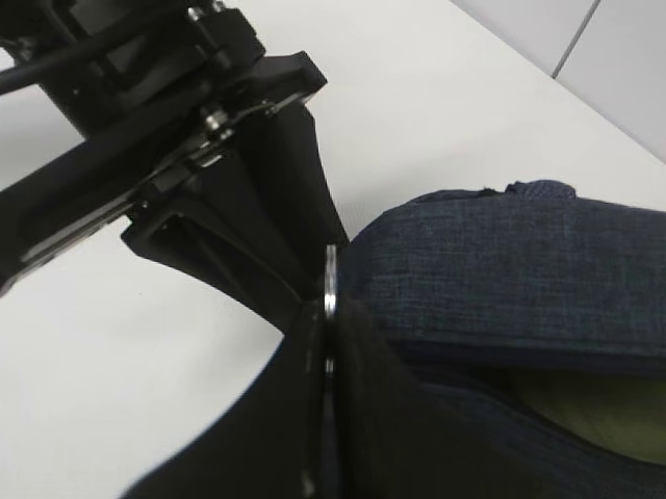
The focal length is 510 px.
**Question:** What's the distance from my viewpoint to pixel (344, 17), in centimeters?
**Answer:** 60.1 cm

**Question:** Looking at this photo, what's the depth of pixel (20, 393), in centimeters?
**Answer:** 30.2 cm

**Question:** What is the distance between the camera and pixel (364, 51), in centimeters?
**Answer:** 56.1 cm

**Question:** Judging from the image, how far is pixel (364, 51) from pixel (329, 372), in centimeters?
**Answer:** 50.8 cm

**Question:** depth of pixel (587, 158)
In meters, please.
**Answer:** 0.488 m

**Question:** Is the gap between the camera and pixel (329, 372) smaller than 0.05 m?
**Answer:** nope

